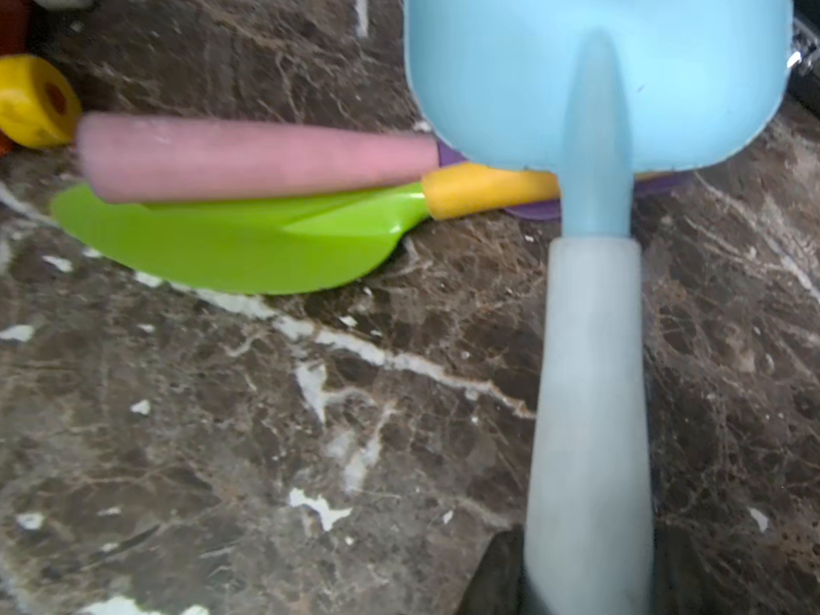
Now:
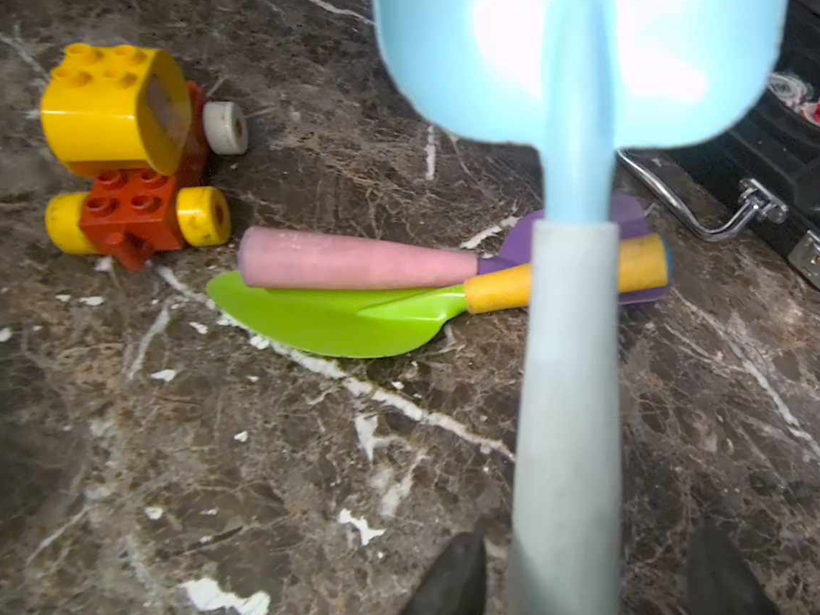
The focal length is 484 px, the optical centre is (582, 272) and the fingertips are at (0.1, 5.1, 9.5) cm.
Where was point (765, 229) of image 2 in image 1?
[806, 86]
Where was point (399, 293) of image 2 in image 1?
[334, 199]
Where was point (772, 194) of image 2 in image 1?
[819, 37]
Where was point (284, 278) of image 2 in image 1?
[158, 188]
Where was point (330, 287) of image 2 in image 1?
[231, 196]
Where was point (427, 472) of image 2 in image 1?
[399, 430]
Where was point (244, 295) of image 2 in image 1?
[110, 216]
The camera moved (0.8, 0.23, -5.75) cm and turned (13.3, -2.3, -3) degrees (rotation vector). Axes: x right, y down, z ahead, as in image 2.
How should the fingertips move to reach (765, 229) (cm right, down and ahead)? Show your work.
Same point in image 1: (806, 86)
Lens distortion: small
Corrected for the turn = (806, 86) rotated by (-13.3, 2.3, 3) degrees = (823, 216)
Disparity in x = 823 - 765 = 58 px
Pixels from centre = 823 - 582 = 241 px
Depth = (focal length · move right - pixels from centre · move ahead) / disparity = (484 · 0.8 - 241 · (-5.75)) / 58 = (387.2 - (-1385.75)) / 58 = 1772.95 / 58 = 30.6 cm
Right of the camera ≈ 11.7 cm
Down from the camera ≈ -2.6 cm
From the fingertips = (right, down, depth) - fingertips = (11.7, -2.6, 30.6) - (0.1, 5.1, 9.5) = (11.6, -7.7, 21.1) cm
If I closed now, would that point be between the fingertips? no
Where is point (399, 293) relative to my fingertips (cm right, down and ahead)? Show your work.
Same point in image 1: (334, 199)
Lens distortion: small
Corrected for the turn = (334, 199) rotated by (-13.3, 2.3, 3) degrees = (362, 300)
Disparity in x = 362 - 399 = -37 px
Pixels from centre = 362 - 582 = -220 px
Depth = (focal length · move right - pixels from centre · move ahead) / disparity = (484 · 0.8 - (-220) · (-5.75)) / (-37) = (387.2 - 1265) / (-37) = -877.8 / (-37) = 23.7 cm
Right of the camera = (x - centre x) · depth / focal length = (399 - 582) · 23.7 / 484 = -9.0 cm
Down from the camera = (y - centre y) · depth / focal length = (293 - 272) · 23.7 / 484 = 1.0 cm
From the fingertips = (right, down, depth) - fingertips = (-9.0, 1.0, 23.7) - (0.1, 5.1, 9.5) = (-9.1, -4.1, 14.2) cm
If I closed now, would that point be between the fingertips? no
